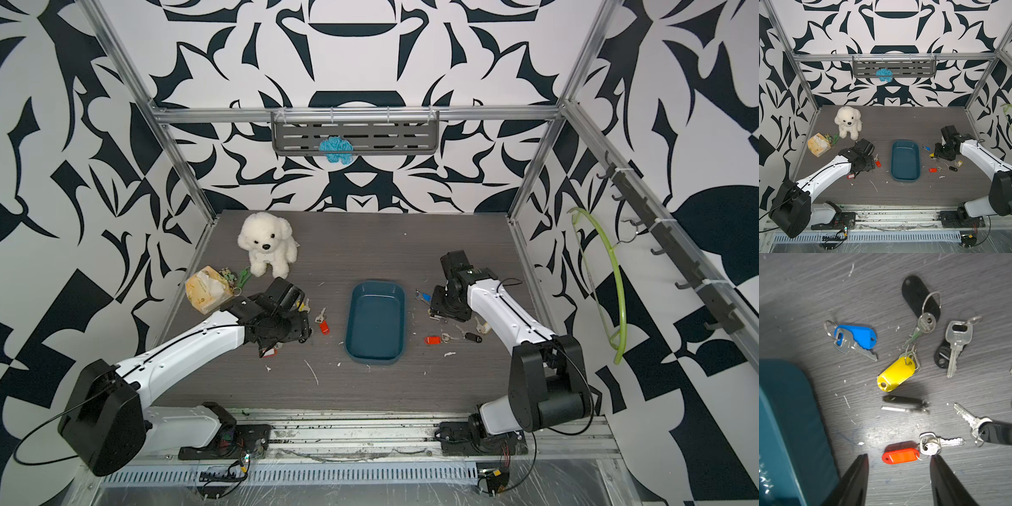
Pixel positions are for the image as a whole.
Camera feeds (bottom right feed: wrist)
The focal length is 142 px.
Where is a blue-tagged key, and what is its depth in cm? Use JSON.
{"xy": [857, 336], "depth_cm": 15.9}
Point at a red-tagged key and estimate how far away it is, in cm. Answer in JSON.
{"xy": [901, 455], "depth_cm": 17.7}
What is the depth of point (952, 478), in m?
0.075
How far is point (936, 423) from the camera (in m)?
0.169
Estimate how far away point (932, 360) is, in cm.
15.5
